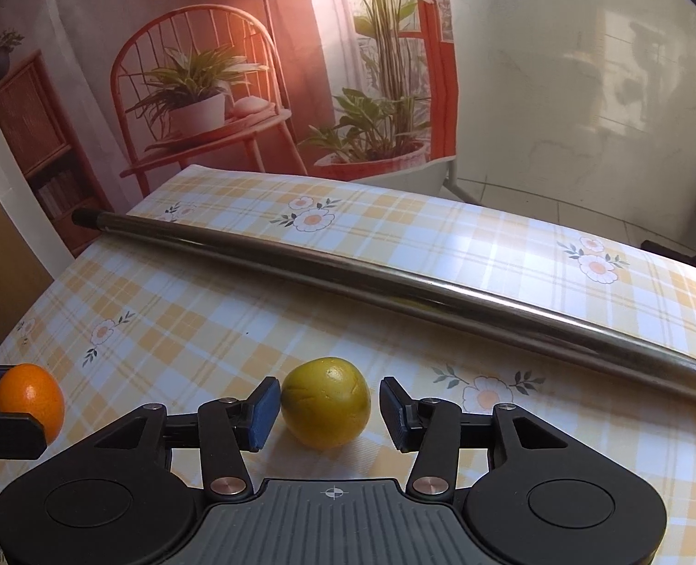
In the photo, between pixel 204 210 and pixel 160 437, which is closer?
pixel 160 437

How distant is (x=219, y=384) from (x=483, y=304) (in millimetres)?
175

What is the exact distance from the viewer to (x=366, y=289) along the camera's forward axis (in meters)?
0.229

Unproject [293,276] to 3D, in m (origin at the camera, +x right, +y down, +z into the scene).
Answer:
(-0.040, -0.005, 0.252)

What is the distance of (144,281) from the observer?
301 mm

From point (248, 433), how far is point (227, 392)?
12.8 cm

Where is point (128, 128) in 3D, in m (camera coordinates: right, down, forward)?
(-0.526, -0.387, 0.653)

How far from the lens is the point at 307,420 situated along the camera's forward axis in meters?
0.134

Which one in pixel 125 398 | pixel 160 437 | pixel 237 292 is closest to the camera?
pixel 160 437

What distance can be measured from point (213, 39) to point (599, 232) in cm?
130.9

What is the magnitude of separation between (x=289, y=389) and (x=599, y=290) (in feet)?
0.791

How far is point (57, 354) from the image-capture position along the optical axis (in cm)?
24.6

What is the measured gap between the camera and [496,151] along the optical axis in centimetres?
111.0

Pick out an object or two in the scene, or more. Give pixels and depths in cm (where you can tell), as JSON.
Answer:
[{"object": "held orange", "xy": [31, 409]}, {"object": "checked tablecloth", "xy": [208, 314], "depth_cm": 25.5}, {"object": "yellow-green fruit", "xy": [325, 402], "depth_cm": 13.3}]

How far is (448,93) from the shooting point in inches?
33.85

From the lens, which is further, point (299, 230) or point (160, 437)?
point (299, 230)

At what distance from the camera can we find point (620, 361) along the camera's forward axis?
6.15 inches

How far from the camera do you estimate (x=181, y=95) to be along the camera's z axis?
65.7 cm
